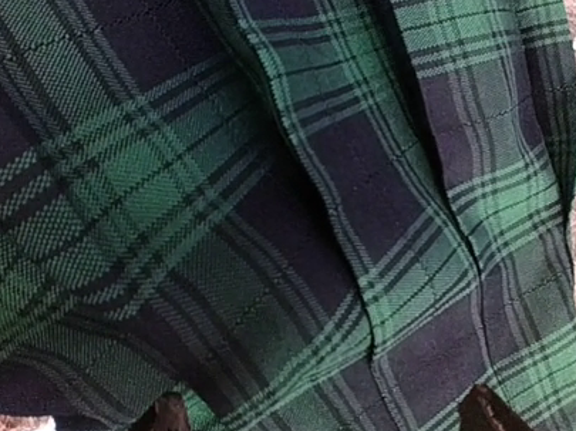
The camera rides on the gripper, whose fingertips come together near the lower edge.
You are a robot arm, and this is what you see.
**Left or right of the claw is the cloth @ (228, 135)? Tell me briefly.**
left

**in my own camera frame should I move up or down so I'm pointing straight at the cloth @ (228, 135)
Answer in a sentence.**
The answer is up.

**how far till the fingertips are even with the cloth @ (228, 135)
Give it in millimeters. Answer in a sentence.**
That'd be 66 mm.

